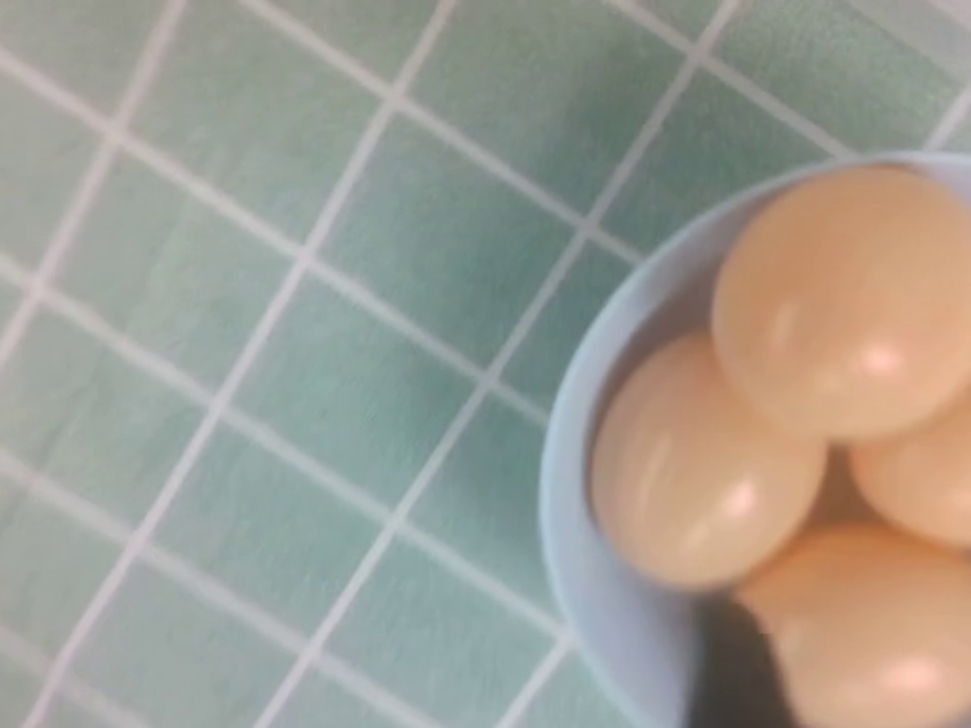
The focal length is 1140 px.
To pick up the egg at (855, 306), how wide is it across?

4.4 centimetres

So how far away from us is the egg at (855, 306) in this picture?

17.3 centimetres

